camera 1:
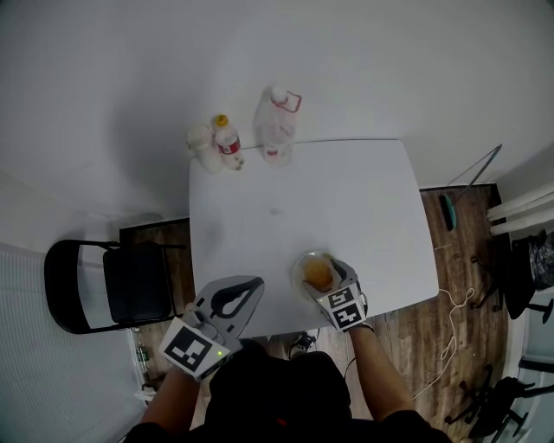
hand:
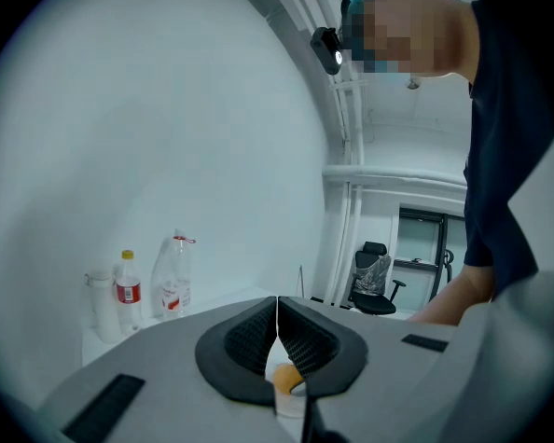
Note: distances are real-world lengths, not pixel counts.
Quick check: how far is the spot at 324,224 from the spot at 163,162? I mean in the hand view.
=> It comes to 85 inches.
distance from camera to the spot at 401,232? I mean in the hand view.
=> 72 inches or so.
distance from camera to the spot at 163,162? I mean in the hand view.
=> I'd estimate 14 inches.
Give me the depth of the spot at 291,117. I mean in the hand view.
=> It's roughly 39 inches from the lens.
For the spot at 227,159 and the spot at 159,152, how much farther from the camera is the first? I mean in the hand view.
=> 9 inches farther.
